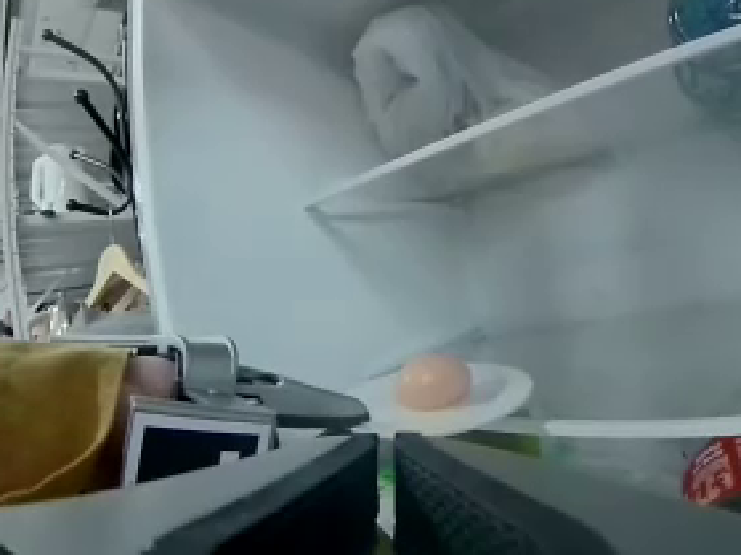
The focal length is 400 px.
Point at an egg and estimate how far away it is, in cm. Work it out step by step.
Location: (436, 383)
Edge pixels: (399, 382), (471, 382)
Apparent size = 471 - 399 = 72 px
Real size ~ 5.4 cm
Depth = focal length * real size / apparent size = 400 * 5.4 / 72 = 30.0 cm
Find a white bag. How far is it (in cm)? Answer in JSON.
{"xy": [428, 80], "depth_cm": 39.4}
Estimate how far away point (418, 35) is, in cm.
36.5
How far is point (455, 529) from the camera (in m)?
0.08
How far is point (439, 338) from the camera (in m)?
0.50
